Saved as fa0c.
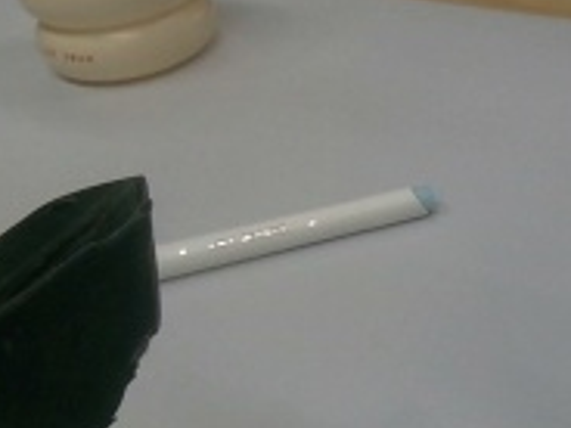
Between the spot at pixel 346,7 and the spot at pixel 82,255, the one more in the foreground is the spot at pixel 82,255.
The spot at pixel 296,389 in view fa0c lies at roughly 21.2 centimeters from the camera.
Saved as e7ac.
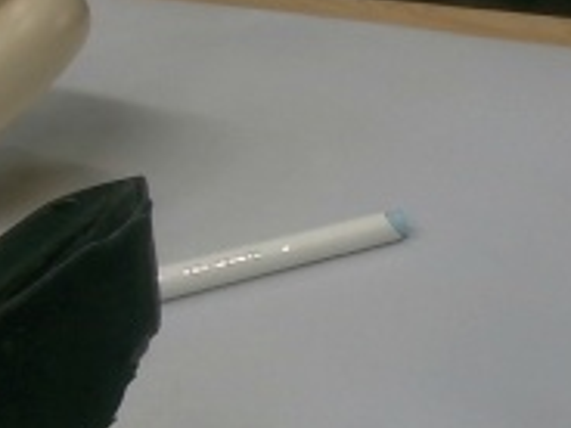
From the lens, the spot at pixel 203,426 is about 21.7 centimeters away.
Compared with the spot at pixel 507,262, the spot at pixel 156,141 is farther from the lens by 12.2 centimeters.
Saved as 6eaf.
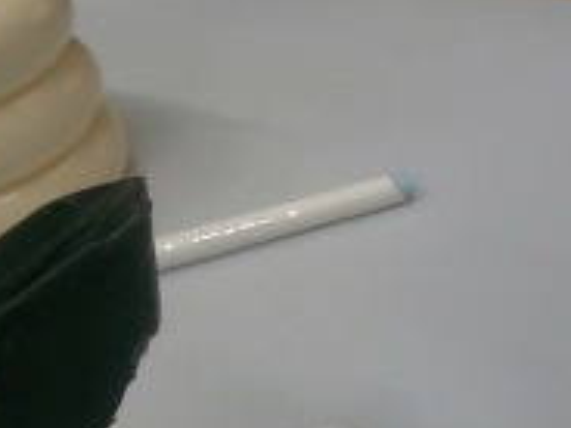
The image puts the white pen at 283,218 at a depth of 26.6 centimeters.
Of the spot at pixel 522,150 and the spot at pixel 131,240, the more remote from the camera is the spot at pixel 522,150.
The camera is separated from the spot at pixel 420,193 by 27.4 centimeters.
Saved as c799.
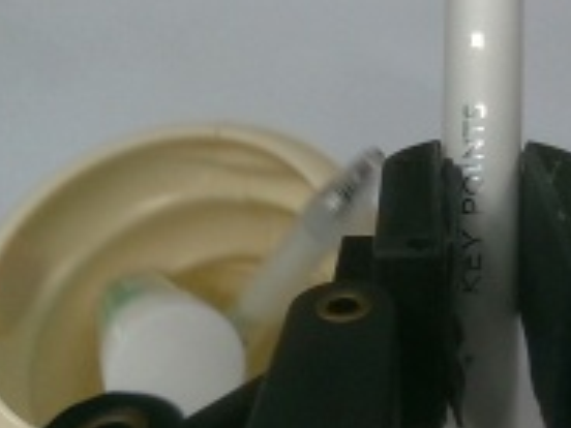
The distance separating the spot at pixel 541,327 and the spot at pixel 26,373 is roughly 13.3 centimeters.
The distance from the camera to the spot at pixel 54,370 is 19.1 centimeters.
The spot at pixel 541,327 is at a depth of 8.0 centimeters.
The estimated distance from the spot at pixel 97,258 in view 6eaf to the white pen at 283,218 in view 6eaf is 18.9 centimeters.
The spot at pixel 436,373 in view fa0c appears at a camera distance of 20.5 centimeters.
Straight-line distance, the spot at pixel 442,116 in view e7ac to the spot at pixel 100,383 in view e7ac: 29.0 centimeters.
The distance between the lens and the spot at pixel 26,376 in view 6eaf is 7.0 centimeters.
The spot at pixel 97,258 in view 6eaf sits 7.9 centimeters from the camera.
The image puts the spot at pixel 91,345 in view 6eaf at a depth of 7.9 centimeters.
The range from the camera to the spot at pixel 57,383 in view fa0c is 7.1 centimeters.
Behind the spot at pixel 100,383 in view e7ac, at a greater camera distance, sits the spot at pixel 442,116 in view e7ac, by 26.2 centimeters.
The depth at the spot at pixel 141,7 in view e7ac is 54.8 centimeters.
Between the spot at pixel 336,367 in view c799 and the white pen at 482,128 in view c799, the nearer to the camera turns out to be the spot at pixel 336,367 in view c799.
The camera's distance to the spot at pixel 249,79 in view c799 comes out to 33.2 centimeters.
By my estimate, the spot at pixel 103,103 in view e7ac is 41.7 centimeters from the camera.
